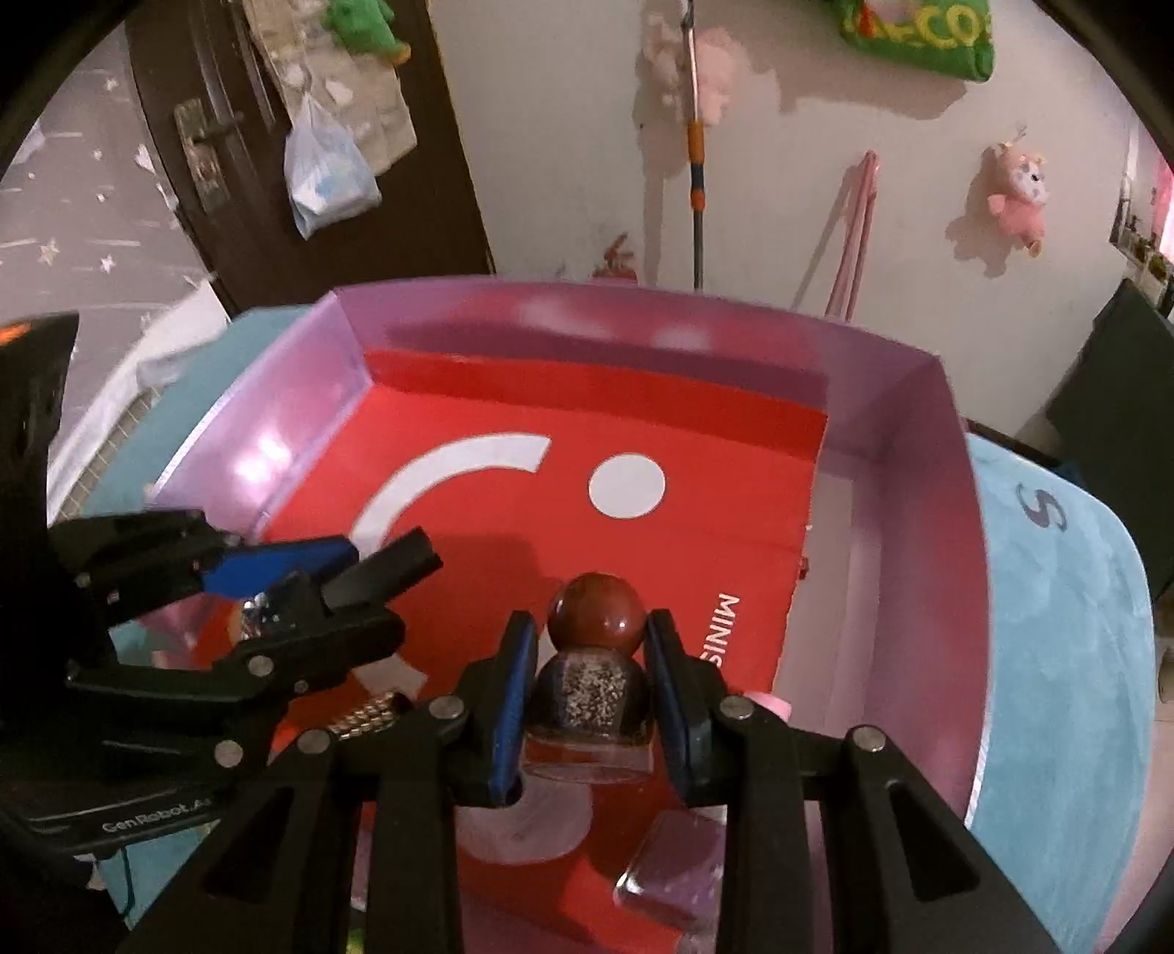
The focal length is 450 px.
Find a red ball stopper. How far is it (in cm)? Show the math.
Location: (596, 607)
Edges: (551, 609), (645, 616)
Span in the image = sqrt((645 - 551)^2 + (616 - 609)^2) = 94 px
Physical span ≈ 2.5 cm
Depth = focal length * physical span / span in the image = 450 * 2.5 / 94 = 12.0 cm
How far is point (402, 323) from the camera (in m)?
0.22
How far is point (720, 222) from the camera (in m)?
0.90
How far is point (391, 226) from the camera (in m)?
0.87
